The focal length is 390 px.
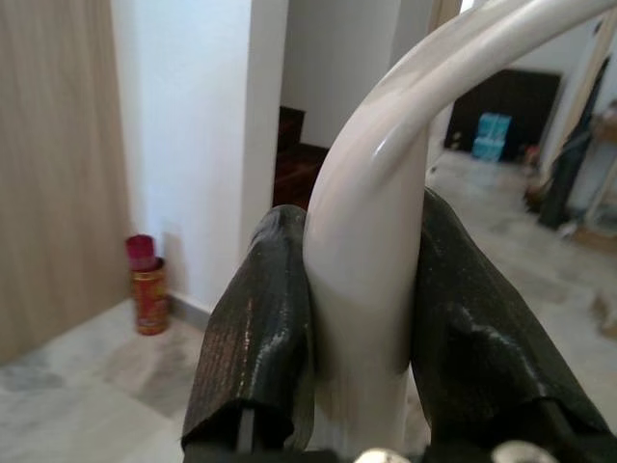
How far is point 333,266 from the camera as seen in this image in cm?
6.4

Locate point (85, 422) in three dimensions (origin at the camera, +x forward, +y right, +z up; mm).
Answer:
(875, -502, -448)

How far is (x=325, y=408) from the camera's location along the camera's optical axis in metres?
0.078

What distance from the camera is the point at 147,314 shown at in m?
1.113

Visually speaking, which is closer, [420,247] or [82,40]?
[420,247]

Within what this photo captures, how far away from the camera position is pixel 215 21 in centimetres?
85.8

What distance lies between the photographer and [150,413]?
2.989ft

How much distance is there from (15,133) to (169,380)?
68.6cm

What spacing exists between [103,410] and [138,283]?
0.317 m

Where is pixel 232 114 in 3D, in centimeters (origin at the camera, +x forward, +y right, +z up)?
(90.7, -17.5, 25.5)

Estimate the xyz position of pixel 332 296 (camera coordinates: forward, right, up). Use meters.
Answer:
(0.066, 0.004, -0.012)

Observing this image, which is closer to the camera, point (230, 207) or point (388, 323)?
point (388, 323)

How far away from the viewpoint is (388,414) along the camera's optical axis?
82mm

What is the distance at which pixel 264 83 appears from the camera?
36.16 inches

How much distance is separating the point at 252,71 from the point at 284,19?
0.158m

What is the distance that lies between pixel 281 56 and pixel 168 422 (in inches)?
35.52

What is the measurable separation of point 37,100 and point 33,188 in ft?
0.668

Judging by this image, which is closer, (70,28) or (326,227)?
(326,227)

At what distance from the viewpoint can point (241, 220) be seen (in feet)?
3.261

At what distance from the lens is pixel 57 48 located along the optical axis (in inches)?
35.33
